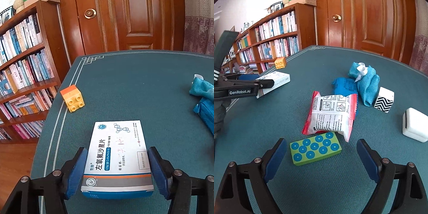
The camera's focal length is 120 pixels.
Input: Is the green table mat at (137, 82) farther from the camera than the point at (175, 58), or is it the other way around?
Output: the point at (175, 58)
Input: Tell me: the point at (203, 170) or the point at (189, 57), which is nearer the camera?
Output: the point at (203, 170)
Input: Camera distance of the medicine box at (117, 150)? A rough figure will do.
Output: 12 cm
Input: Please verify whether the lens is less than 9 cm from the point at (177, 132). Answer yes or no.
Output: no
